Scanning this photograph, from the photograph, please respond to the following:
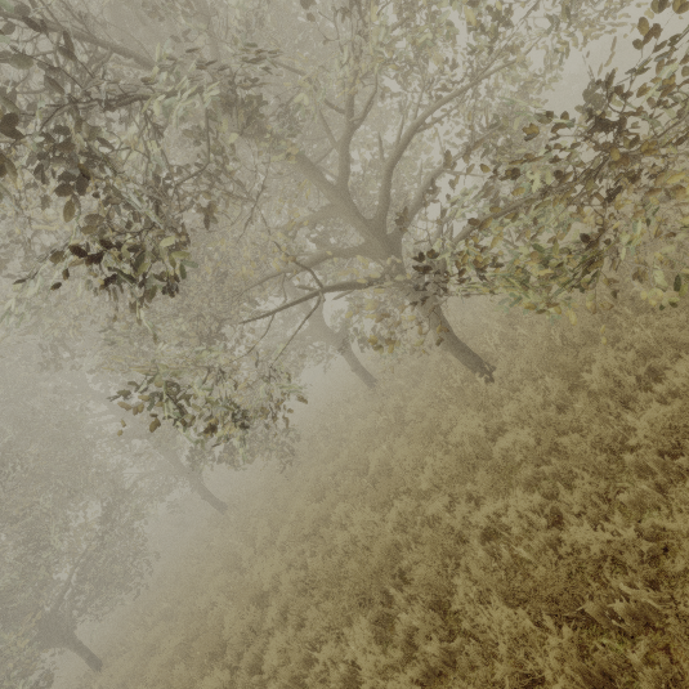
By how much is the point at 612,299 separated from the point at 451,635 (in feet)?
15.8

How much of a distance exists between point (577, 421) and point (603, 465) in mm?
703

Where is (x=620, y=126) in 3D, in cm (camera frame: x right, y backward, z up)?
(259, -378, 203)

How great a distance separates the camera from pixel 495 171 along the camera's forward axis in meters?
3.93

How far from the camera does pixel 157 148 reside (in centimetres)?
420

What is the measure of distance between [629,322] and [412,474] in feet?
13.1

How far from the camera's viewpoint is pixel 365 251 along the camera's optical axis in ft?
24.3

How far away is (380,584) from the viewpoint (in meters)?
5.56

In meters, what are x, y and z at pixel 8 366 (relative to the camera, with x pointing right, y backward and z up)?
(-11.02, -14.27, -0.76)

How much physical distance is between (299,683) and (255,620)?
8.59ft

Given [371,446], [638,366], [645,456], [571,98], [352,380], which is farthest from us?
[571,98]

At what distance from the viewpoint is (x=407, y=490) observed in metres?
6.97

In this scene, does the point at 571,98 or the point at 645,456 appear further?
the point at 571,98

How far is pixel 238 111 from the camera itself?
5.17 metres

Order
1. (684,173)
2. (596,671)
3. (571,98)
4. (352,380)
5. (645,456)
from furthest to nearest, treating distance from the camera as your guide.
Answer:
(571,98) → (352,380) → (645,456) → (684,173) → (596,671)

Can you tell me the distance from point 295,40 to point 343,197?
12.8 feet

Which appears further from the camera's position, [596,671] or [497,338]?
[497,338]

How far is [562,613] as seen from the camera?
315cm

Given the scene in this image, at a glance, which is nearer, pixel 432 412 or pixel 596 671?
pixel 596 671

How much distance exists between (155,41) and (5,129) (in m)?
5.86

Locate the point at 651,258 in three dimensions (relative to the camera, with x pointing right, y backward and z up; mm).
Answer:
(4740, -6133, 1321)

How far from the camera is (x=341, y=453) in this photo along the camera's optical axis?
34.1ft

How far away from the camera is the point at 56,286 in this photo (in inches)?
106
